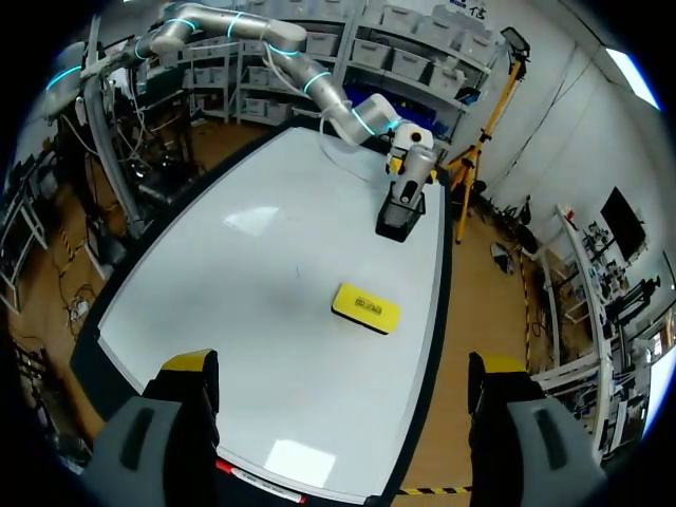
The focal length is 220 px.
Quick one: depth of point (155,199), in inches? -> It's roughly 37.4 inches from the lens.
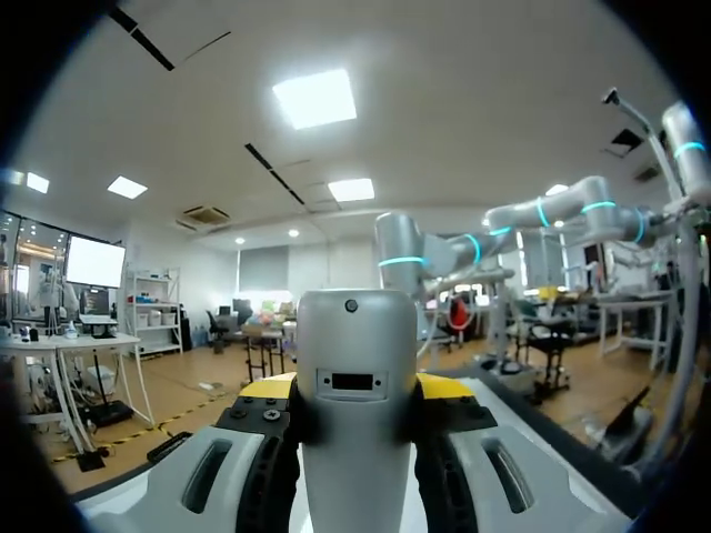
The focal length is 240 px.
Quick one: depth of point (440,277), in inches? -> It's roughly 21.6 inches from the lens.
